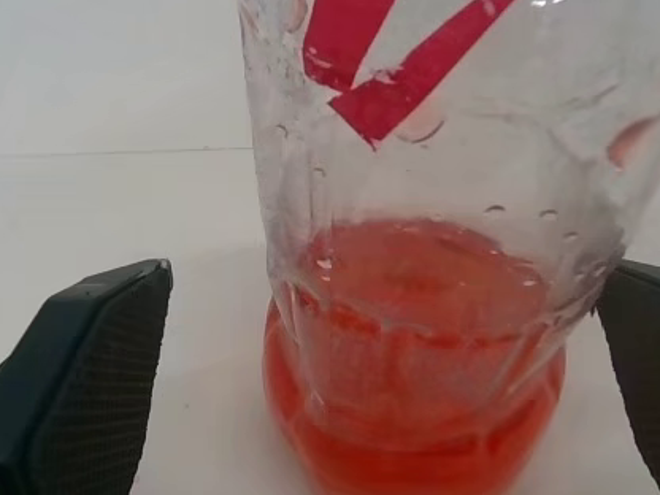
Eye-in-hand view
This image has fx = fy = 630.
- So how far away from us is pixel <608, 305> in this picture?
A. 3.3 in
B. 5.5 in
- A
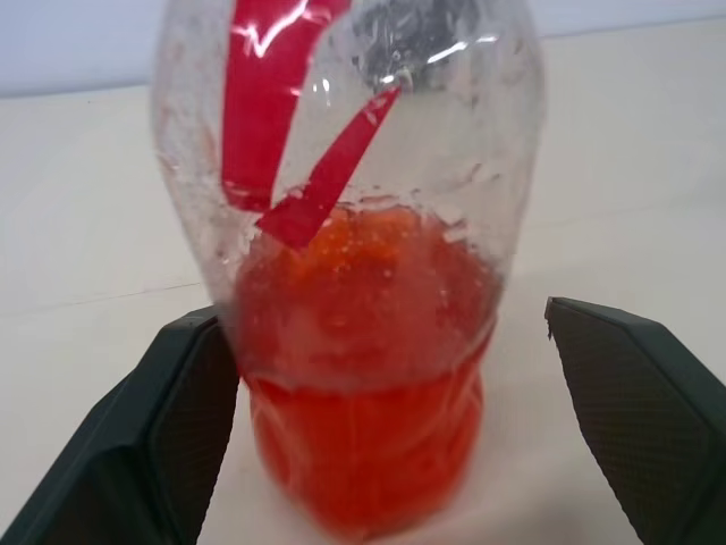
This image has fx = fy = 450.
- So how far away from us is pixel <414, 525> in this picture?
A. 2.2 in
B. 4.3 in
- B
